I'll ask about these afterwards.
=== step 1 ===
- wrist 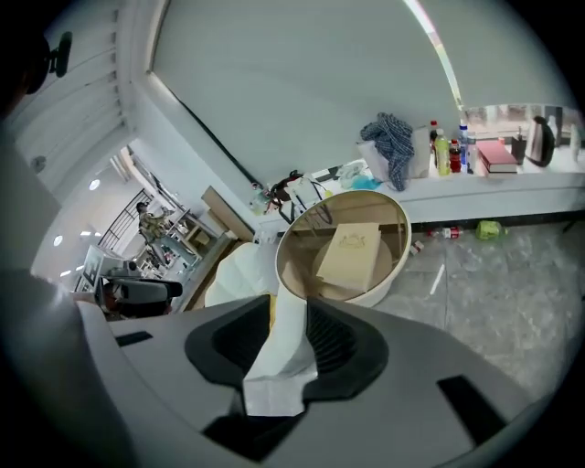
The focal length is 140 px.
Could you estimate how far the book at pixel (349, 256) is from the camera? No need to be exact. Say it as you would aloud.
Sixteen inches.
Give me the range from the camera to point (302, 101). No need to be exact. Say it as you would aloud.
Twenty-six inches.
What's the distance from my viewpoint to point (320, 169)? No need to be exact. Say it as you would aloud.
Thirty-nine inches.
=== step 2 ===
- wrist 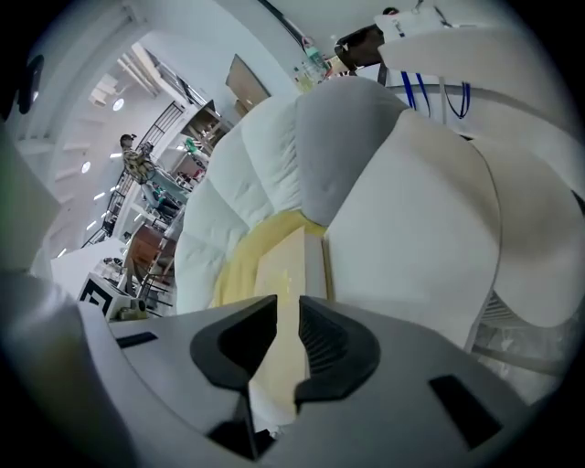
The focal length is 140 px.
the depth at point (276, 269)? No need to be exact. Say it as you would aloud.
Nine inches.
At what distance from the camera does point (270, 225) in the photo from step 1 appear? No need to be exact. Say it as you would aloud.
Sixty-two inches.
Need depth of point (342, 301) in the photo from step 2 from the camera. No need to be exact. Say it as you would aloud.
Six inches.
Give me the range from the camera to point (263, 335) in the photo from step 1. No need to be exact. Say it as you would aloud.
Three inches.
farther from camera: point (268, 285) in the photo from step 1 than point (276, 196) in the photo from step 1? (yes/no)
No.
